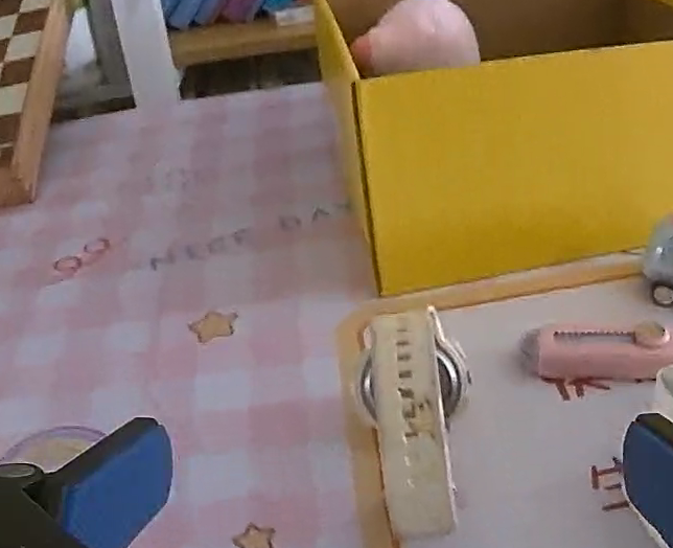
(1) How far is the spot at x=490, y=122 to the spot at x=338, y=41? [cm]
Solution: 9.7 cm
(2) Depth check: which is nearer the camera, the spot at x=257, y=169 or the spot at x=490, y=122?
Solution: the spot at x=490, y=122
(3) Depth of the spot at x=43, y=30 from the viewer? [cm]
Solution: 58.5 cm
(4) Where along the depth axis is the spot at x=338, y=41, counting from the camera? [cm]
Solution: 39.1 cm
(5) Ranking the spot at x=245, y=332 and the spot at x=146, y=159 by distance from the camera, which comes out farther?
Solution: the spot at x=146, y=159
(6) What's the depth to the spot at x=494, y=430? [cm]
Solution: 31.1 cm
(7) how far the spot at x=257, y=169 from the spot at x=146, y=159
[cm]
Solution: 10.1 cm
